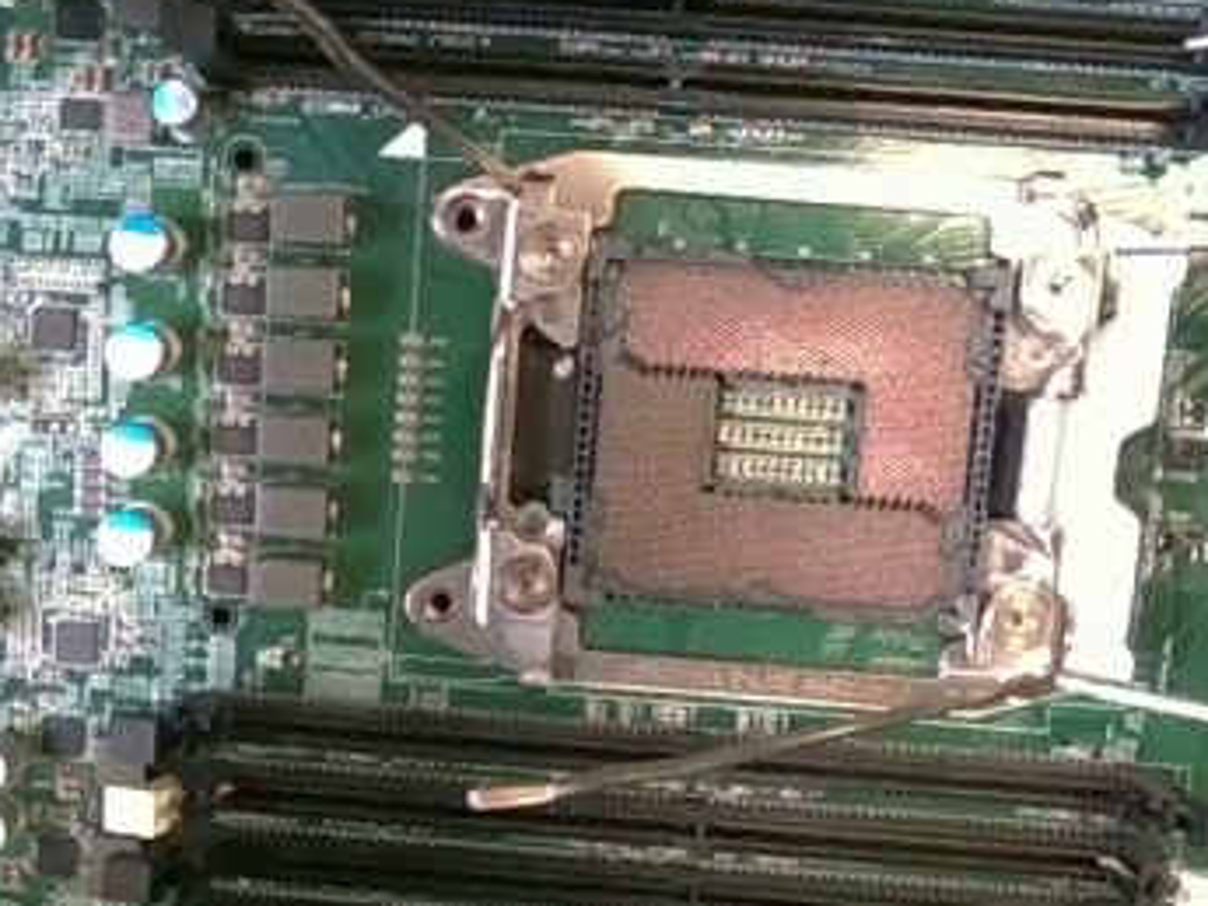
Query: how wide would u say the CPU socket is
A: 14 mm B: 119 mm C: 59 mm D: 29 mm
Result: C
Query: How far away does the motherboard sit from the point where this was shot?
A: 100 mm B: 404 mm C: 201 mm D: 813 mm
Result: C
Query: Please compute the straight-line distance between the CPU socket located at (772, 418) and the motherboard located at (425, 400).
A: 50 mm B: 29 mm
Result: A
